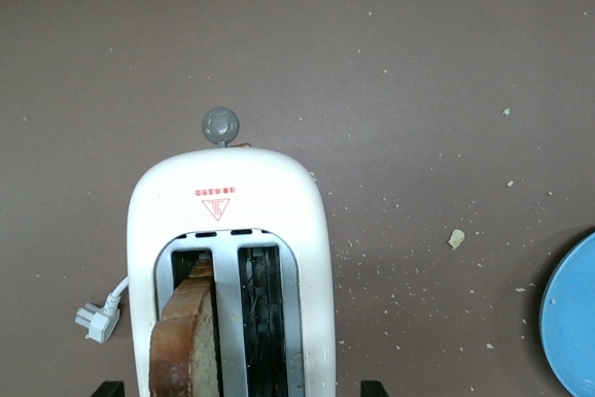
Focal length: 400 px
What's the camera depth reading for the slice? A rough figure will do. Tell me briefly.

Roughly 176 mm.

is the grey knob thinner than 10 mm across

no

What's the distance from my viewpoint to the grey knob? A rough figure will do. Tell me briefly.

The grey knob sits about 254 mm away.

